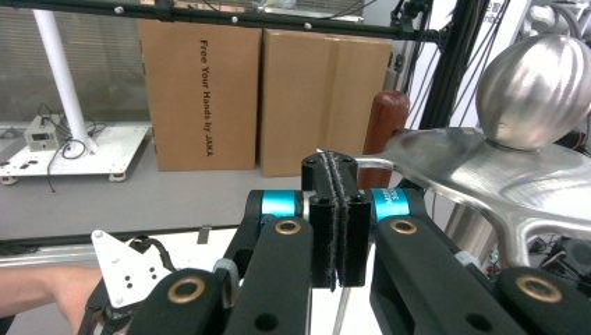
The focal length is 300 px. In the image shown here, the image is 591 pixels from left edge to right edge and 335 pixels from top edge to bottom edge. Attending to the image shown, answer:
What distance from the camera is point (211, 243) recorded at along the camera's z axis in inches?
24.03

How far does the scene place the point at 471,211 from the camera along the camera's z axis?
0.120 m

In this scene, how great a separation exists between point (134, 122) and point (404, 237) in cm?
277.7

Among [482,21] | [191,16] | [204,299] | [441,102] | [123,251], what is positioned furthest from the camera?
[441,102]

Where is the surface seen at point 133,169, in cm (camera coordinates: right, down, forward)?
(-105.0, 2.0, 194.4)

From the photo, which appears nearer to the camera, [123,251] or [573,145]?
[123,251]

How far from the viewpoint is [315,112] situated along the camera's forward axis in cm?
191.2

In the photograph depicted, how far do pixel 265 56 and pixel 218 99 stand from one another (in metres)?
0.382

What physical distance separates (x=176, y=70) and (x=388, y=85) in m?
1.374

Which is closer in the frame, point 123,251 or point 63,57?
point 123,251

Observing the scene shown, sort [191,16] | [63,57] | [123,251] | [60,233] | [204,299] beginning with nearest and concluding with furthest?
[204,299] < [123,251] < [191,16] < [60,233] < [63,57]

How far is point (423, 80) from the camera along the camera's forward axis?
1.328 meters

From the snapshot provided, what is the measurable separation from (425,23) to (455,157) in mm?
1222

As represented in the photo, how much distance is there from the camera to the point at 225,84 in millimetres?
1771

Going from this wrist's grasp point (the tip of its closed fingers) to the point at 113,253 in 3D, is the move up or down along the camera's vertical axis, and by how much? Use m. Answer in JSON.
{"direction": "down", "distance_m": 0.075}

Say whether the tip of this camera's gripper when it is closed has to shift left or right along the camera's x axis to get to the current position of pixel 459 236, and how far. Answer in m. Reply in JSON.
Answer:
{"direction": "right", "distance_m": 0.058}

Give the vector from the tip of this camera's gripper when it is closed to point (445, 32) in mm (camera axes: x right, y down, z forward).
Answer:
(560, -516, 1036)

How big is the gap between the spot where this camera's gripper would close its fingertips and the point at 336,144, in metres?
1.993

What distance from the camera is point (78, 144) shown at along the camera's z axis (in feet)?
6.354

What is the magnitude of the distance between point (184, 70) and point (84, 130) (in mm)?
847

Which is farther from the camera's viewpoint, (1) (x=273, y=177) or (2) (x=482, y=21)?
(1) (x=273, y=177)

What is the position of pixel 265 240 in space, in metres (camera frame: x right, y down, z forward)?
(-0.007, 0.016, 0.065)

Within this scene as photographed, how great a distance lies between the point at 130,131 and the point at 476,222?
2.515 metres

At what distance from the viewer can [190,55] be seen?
1.642 metres

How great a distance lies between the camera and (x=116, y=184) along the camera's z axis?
178.5 centimetres

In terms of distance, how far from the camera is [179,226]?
1531 millimetres

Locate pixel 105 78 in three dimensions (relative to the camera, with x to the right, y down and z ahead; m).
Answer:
(-1.477, -0.678, 2.329)
